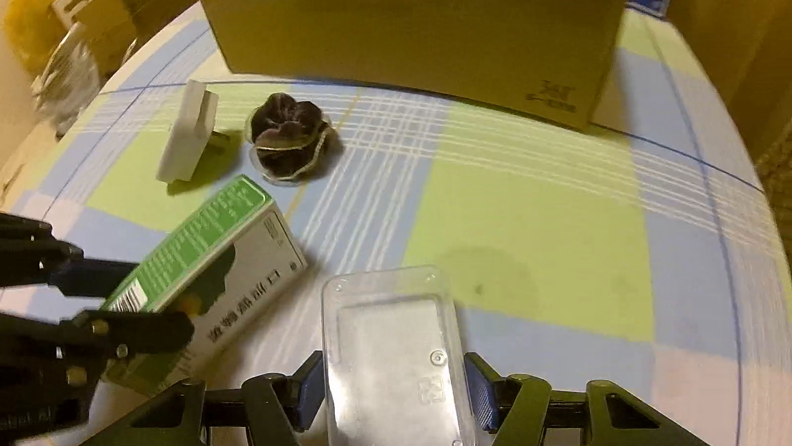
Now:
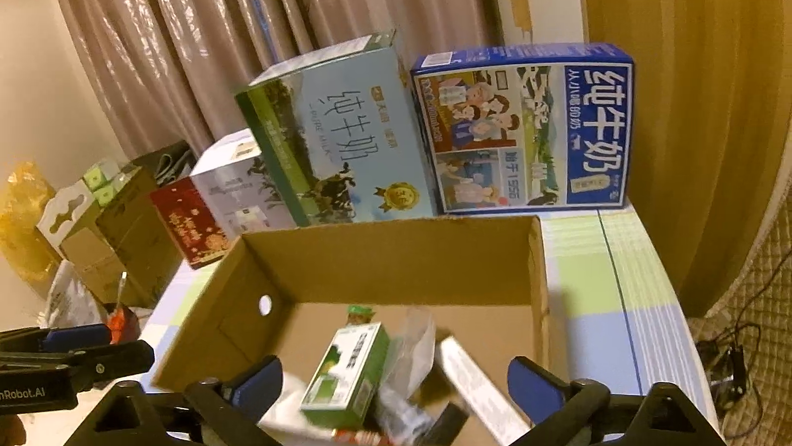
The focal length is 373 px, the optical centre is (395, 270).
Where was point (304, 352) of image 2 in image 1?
hidden
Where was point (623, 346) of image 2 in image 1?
[664, 80]
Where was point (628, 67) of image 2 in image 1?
out of view
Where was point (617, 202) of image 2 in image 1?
[659, 12]
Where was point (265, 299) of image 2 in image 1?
out of view
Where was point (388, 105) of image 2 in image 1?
out of view
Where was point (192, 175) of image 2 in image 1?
out of view
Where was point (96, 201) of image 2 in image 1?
out of view
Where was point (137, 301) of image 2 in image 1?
hidden
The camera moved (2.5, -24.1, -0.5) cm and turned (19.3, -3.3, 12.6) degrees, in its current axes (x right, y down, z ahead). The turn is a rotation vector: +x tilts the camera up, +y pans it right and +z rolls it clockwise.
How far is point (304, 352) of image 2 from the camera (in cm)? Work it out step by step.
In image 1: hidden, so can't triangulate
Estimated depth ≈ 43.3 cm
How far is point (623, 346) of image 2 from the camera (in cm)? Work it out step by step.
In image 1: (664, 80)
Lens distortion: too large to triangulate
Estimated depth ≈ 33.1 cm
